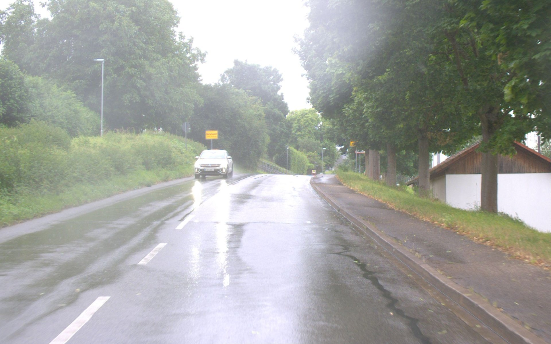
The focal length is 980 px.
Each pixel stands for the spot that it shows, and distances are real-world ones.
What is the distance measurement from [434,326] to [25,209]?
1406 centimetres

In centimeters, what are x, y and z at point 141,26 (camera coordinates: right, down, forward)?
(-932, -997, 6941)

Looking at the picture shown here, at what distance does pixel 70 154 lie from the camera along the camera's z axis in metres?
31.5

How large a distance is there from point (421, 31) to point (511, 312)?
16985mm

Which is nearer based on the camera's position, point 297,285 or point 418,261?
point 297,285

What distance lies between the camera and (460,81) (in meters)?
27.6

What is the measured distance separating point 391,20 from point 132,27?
1918 inches

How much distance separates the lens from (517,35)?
13.9m

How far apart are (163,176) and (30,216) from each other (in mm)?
23600

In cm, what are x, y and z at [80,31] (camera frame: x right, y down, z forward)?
(-1394, -981, 7099)

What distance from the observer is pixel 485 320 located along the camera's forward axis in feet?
29.7

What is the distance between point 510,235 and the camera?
50.9ft

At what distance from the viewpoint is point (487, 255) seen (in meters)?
13.8

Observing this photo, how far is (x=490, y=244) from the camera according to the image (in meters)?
15.2

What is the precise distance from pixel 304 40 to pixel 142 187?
1908cm

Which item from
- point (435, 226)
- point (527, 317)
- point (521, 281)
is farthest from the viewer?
point (435, 226)

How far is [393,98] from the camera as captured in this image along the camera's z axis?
27.8 metres

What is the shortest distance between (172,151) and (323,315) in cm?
4310

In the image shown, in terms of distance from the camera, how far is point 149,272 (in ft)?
40.3

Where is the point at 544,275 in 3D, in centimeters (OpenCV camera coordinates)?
(320, 126, 1161)

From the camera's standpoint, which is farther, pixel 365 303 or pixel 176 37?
pixel 176 37

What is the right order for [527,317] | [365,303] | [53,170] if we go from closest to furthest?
[527,317]
[365,303]
[53,170]
